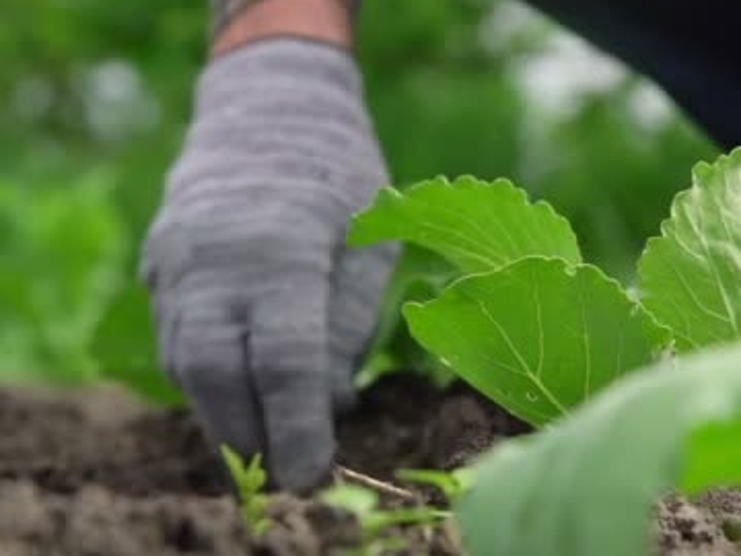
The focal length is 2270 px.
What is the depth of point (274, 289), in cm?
94.3
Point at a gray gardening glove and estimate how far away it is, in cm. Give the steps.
Pixel: (270, 254)
Opposite edges: (274, 480), (278, 40)
Size in the image = √((278 - 274)² + (480 - 40)²) = 440 px
Actual size ≈ 18.8 cm
Distance from the camera = focal length · actual size / size in the image = 2270 · 18.8 / 440 = 97.0 cm
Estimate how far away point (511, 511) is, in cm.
48.7
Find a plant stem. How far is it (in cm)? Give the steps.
Pixel: (373, 484)
Opposite edges: (336, 470), (416, 499)
Size in the image = √((416 - 336)² + (499 - 470)²) = 85 px
Actual size ≈ 2.5 cm
Distance from the camera = focal length · actual size / size in the image = 2270 · 2.5 / 85 = 66.8 cm
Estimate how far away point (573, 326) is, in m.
0.675
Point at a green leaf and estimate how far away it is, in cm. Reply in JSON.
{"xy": [600, 487], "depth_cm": 46.8}
